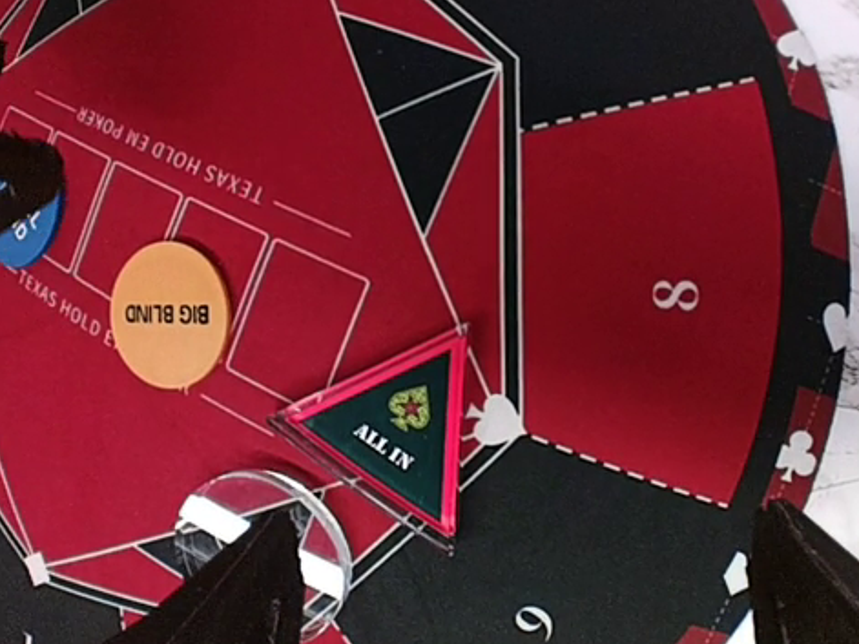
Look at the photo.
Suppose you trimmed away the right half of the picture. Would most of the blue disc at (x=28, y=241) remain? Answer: Yes
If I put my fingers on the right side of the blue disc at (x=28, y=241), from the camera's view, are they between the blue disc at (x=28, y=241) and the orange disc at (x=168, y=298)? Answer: Yes
